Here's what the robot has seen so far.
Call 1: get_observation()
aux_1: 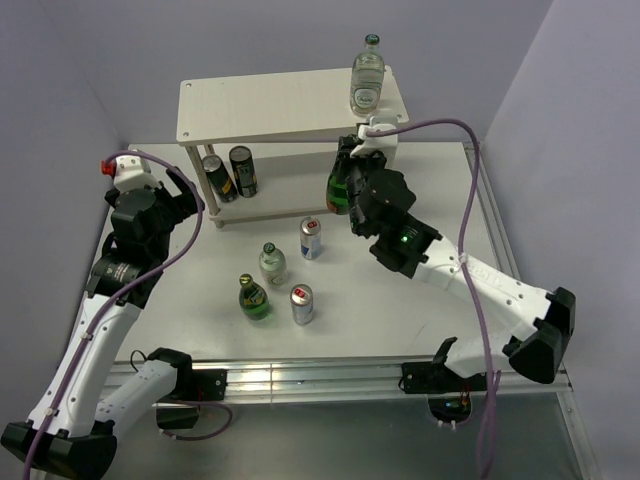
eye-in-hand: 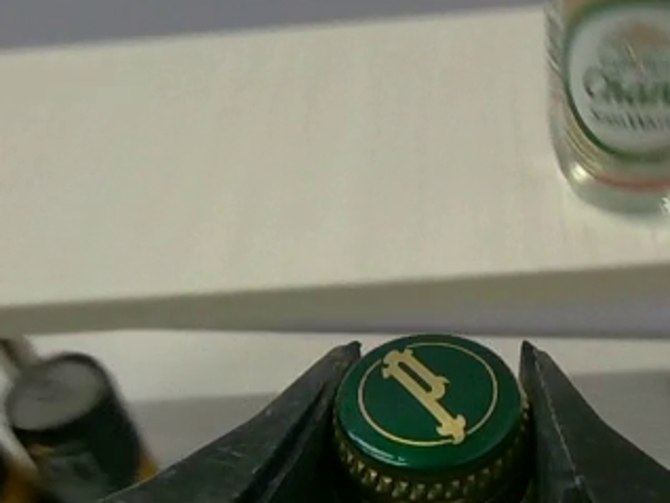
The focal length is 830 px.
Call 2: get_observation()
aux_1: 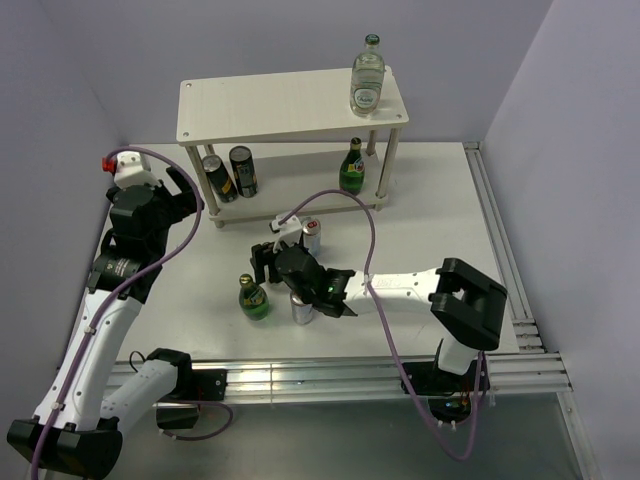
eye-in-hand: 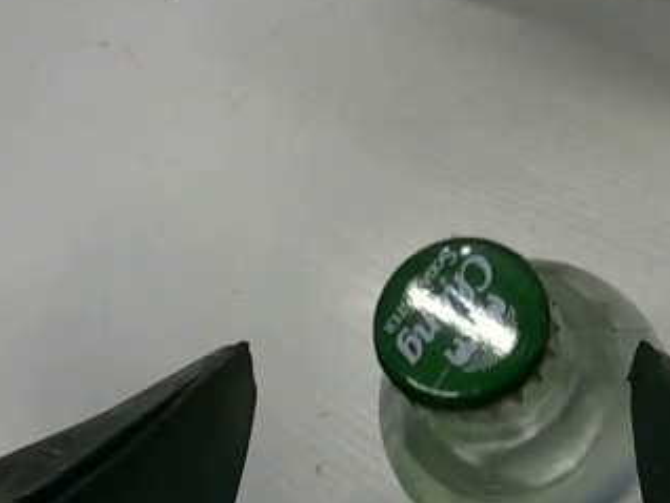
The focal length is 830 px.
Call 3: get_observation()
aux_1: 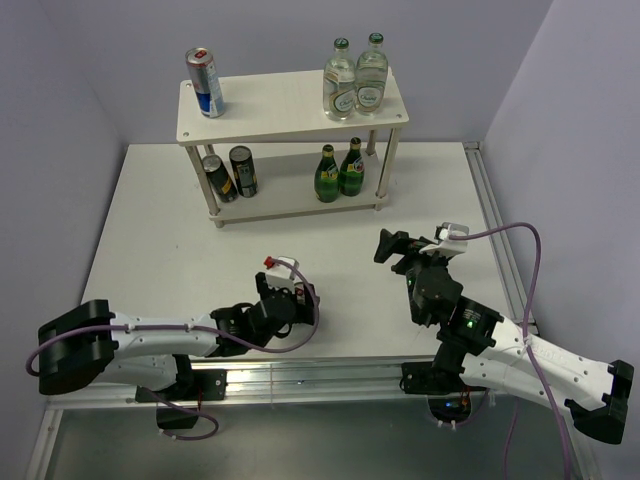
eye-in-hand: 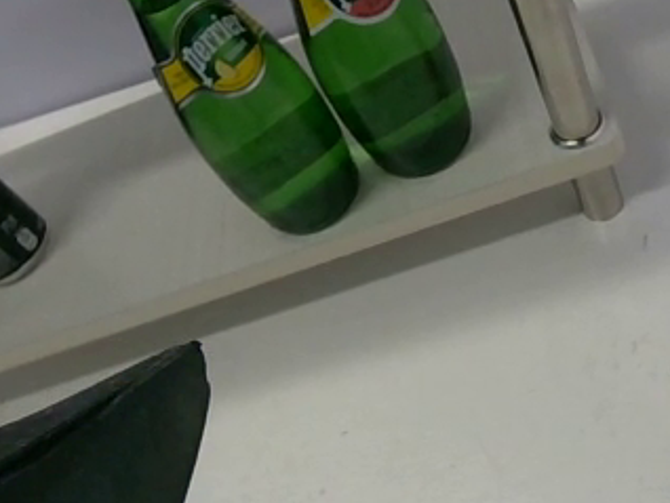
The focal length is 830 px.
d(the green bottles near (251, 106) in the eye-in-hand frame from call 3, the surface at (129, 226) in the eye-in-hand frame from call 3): 0.175m.
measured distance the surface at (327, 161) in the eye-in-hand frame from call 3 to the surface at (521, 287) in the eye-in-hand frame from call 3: 0.128m.
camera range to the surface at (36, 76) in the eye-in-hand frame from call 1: 0.435m.
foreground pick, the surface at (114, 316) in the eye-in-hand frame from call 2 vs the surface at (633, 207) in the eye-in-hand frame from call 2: The surface at (633, 207) in the eye-in-hand frame from call 2.
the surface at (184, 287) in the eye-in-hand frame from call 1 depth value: 0.290m.
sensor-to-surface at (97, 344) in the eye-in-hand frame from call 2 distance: 0.349m.
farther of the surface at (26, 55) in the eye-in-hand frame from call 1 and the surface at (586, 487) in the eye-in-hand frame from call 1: The surface at (26, 55) in the eye-in-hand frame from call 1.
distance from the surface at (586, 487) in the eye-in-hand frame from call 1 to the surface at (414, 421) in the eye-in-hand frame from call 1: 0.034m.
